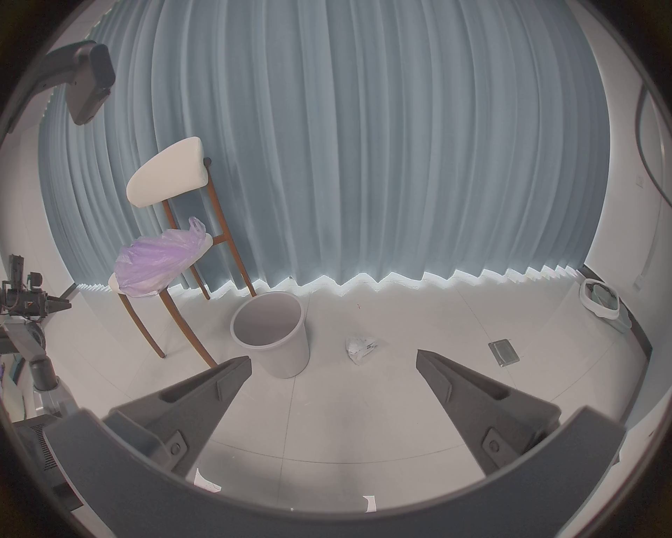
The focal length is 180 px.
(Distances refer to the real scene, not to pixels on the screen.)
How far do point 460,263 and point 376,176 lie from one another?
69.0cm

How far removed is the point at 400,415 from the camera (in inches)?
17.03

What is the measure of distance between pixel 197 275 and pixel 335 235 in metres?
0.79

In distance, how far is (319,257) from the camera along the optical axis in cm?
95.8

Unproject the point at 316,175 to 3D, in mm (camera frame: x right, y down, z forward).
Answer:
(-80, -402, 719)

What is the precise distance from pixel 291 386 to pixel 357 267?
66.6 cm

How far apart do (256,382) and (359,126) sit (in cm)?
103.8

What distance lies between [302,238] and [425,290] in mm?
695

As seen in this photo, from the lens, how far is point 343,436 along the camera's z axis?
398 mm

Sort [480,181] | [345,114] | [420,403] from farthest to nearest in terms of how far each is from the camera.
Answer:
[480,181], [345,114], [420,403]

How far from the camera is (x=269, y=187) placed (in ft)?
2.48

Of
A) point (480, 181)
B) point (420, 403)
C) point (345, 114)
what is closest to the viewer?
point (420, 403)

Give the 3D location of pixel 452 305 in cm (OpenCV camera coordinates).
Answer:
(58.2, 17.6, 79.6)

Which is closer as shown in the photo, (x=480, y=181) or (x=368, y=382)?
(x=368, y=382)

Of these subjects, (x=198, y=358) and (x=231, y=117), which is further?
(x=198, y=358)

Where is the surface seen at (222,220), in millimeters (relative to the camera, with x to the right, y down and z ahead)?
(-457, -202, 653)

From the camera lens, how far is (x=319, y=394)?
514mm

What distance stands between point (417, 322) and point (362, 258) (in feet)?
1.41

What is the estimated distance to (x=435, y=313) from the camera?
76.7 centimetres

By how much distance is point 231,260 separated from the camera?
2.928 feet

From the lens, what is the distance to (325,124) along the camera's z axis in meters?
0.56

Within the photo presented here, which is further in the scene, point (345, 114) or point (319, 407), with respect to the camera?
point (345, 114)

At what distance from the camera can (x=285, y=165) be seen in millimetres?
631
